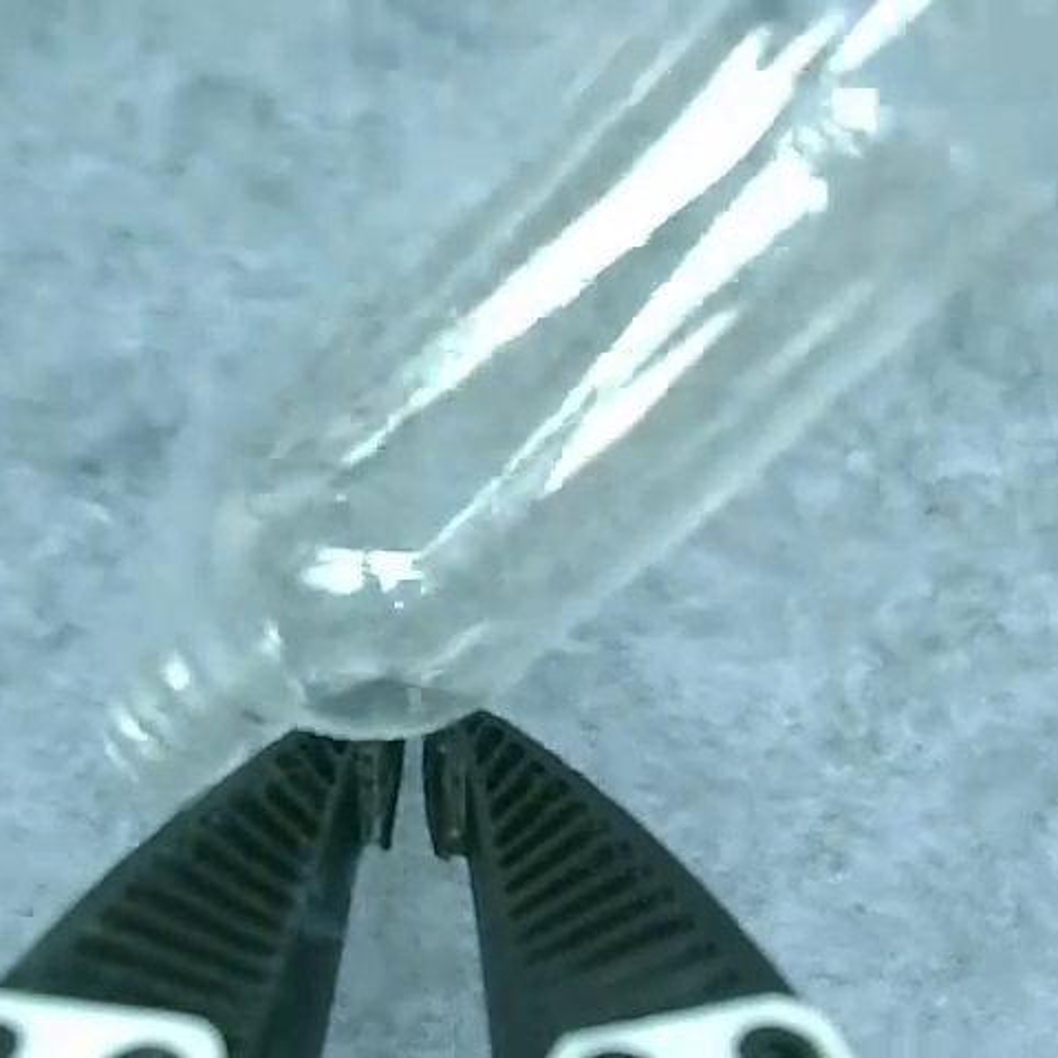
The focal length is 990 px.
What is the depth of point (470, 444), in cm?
11.6
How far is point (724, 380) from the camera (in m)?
0.121
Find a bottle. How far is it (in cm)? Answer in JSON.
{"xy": [732, 230], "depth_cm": 11.6}
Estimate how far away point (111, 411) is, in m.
0.115
